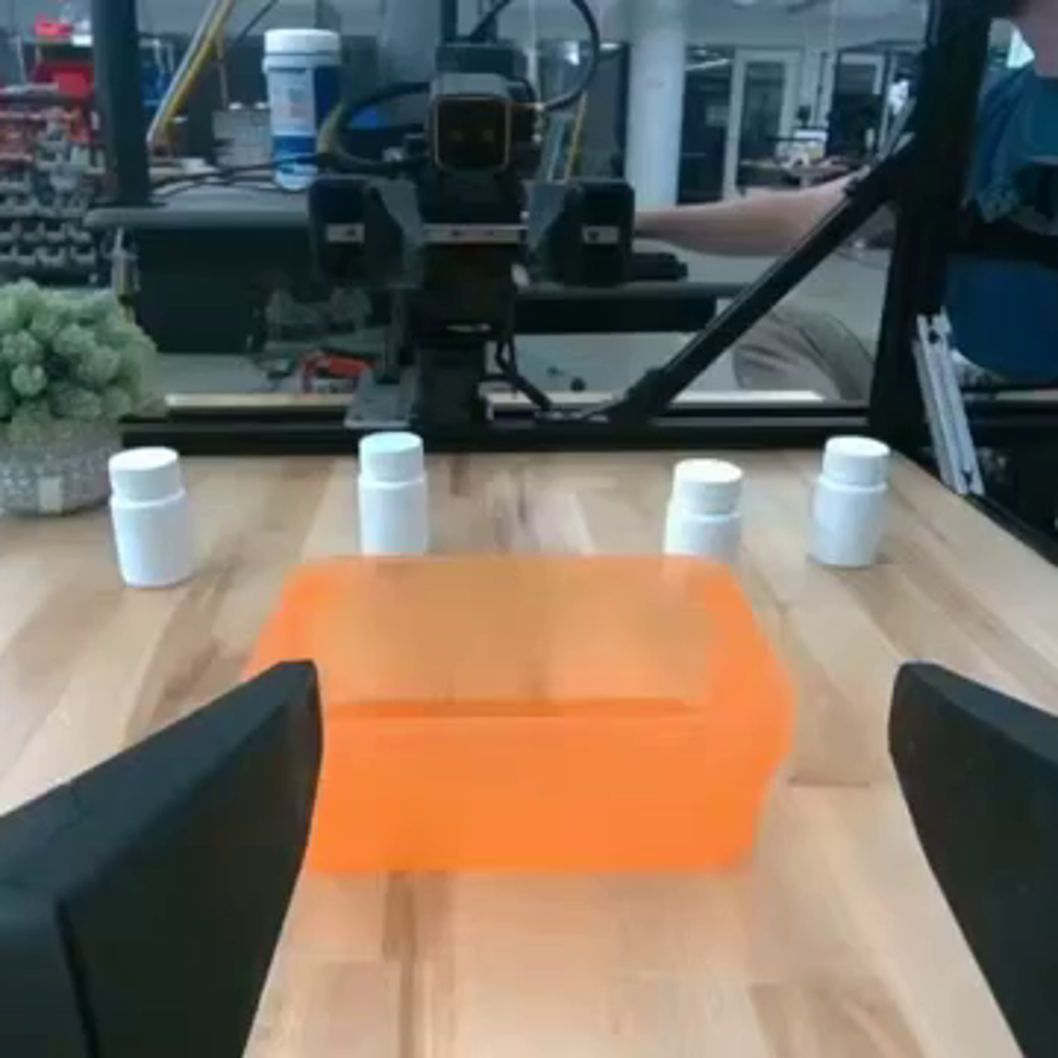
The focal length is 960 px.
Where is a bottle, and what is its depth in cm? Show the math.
Pixel: (154, 539)
Edges: (140, 451), (163, 585)
Size in the image = √((163 - 140)² + (585 - 451)²) = 136 px
Actual size ≈ 7.8 cm
Depth = focal length · actual size / size in the image = 960 · 7.8 / 136 = 55.1 cm
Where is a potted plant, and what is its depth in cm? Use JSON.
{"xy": [24, 395], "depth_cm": 60.7}
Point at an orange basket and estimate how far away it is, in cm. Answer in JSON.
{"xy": [559, 692], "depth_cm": 44.8}
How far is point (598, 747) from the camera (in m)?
0.32
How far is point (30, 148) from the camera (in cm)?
315.3
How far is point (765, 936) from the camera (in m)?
0.33
